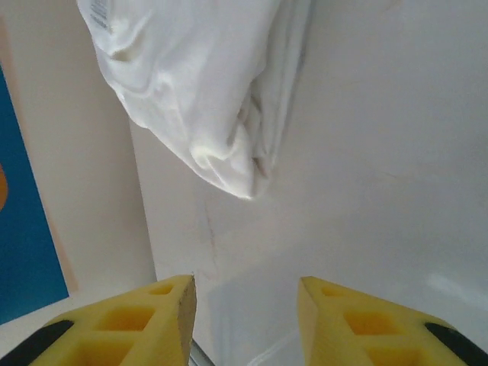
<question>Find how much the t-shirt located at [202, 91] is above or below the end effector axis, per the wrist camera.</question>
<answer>up: 0.044 meters</answer>
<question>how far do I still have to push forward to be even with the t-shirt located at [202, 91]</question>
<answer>about 0.093 meters</answer>
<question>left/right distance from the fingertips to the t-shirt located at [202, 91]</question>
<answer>left: 0.023 meters</answer>
